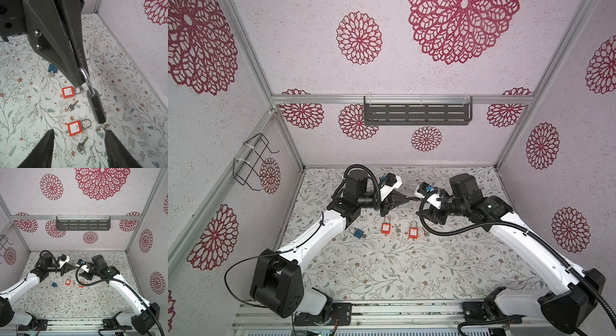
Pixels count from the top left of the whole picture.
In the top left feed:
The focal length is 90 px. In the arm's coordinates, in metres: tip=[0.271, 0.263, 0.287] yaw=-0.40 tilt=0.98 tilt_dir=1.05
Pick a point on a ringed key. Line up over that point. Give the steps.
Ringed key: pixel (82, 145)
Spot straight below the gripper: (65, 136)
Error right in the image ≈ 0.061 m
Error up in the image ≈ -0.026 m
Image right, in the arm's axes = (cos(yaw), sin(yaw)) = (cos(-0.40), sin(-0.40)) = (0.921, -0.389)
Image up, in the arm's axes = (-sin(yaw), cos(yaw)) = (0.389, 0.921)
Move = error right × image right + error up × image up = 0.061 × (0.921, -0.389) + (-0.026) × (0.389, 0.921) = (0.046, -0.048) m
New position = tip + move = (0.271, 0.263) + (0.046, -0.048) = (0.317, 0.215) m
Distance to move = √(0.046² + (-0.048)²) = 0.066 m
Lined up to begin with (within 0.02 m)? 0.066 ≥ 0.02, so no
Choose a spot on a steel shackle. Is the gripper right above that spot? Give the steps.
Steel shackle: pixel (85, 77)
Spot straight below the gripper: (65, 136)
Error right in the image ≈ 0.001 m
Error up in the image ≈ 0.046 m
Image right, in the arm's axes = (cos(yaw), sin(yaw)) = (cos(-0.40), sin(-0.40)) = (0.921, -0.389)
Image up, in the arm's axes = (-sin(yaw), cos(yaw)) = (0.389, 0.921)
Move = error right × image right + error up × image up = 0.001 × (0.921, -0.389) + 0.046 × (0.389, 0.921) = (0.019, 0.042) m
New position = tip + move = (0.271, 0.263) + (0.019, 0.042) = (0.290, 0.305) m
Distance to move = √(0.019² + 0.042²) = 0.046 m
Lined up (within 0.02 m)? 0.046 ≥ 0.02, so no
